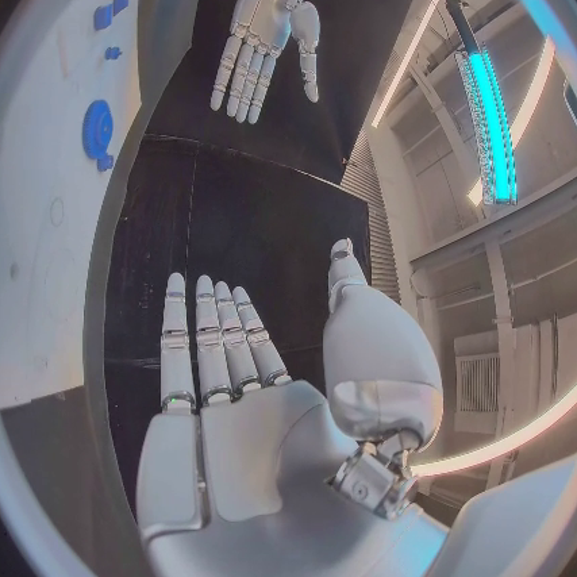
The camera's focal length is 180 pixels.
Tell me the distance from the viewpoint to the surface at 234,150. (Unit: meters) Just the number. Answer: 0.811
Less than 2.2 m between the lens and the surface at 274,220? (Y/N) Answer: Y
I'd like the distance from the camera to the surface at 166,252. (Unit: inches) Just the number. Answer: 25.9
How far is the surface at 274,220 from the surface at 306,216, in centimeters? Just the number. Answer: 19.7
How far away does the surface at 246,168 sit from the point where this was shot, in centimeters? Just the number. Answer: 83.8
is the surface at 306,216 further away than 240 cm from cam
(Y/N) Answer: N
